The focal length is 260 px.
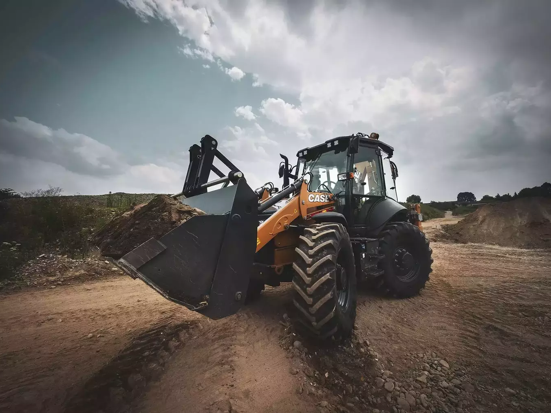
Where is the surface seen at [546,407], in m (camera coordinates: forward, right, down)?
(2.16, 2.31, 1.72)

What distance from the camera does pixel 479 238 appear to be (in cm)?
1294

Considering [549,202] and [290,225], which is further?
[549,202]

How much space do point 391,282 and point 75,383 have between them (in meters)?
4.62

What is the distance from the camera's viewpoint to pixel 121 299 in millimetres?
5037

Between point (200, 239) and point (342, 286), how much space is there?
6.99ft

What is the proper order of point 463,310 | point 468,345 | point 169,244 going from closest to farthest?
point 169,244
point 468,345
point 463,310

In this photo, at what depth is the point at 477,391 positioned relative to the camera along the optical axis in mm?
2383

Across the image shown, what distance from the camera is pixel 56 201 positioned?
8352 millimetres

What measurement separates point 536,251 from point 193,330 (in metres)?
12.2

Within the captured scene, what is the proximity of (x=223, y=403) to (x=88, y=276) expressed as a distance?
20.8 feet

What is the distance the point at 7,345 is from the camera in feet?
10.8

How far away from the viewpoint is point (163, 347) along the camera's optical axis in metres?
2.98

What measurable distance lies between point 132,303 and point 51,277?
3276 mm

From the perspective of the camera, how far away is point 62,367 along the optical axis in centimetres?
269

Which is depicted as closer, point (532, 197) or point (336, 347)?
point (336, 347)

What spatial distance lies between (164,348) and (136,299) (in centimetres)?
244

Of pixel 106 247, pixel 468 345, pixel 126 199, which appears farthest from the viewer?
pixel 126 199

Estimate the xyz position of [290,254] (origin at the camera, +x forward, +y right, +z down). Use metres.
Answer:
(3.75, 0.22, 0.70)

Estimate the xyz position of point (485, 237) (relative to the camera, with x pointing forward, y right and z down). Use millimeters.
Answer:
(12743, 10539, 1552)

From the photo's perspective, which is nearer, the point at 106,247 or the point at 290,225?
the point at 106,247

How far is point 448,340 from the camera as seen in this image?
3.27 metres

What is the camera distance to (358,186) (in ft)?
16.5
